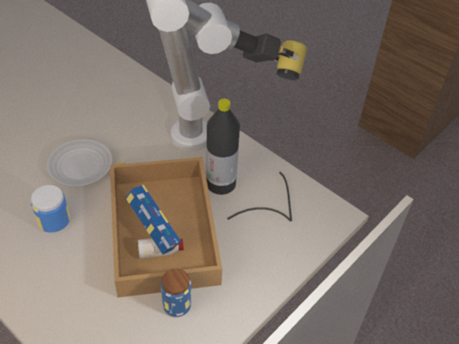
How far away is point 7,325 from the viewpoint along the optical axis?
4.658ft

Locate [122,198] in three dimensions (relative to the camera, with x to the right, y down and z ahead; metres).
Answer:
(-0.300, 0.076, 1.687)

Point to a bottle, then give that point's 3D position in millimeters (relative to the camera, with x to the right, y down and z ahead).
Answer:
[222,150], at (-18, -58, 1577)

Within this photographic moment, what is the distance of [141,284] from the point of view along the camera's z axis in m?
1.453

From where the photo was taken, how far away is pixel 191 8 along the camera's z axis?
59.40 inches

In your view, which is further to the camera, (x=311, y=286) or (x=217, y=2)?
(x=217, y=2)

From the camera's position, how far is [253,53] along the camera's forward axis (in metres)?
1.658

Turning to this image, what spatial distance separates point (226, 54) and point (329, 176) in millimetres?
1088

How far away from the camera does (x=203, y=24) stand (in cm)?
154.5

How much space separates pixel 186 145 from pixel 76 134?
0.351 meters

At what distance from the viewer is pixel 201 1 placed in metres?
3.961

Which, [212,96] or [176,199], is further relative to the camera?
[212,96]

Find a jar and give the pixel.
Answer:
(50, 208)

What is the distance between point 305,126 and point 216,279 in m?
1.823

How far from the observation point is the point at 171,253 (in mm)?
1539

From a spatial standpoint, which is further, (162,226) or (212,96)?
(212,96)

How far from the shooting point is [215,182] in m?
1.678

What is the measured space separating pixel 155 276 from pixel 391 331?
4.359 ft

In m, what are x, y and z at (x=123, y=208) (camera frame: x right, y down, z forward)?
(-0.294, 0.101, 1.664)
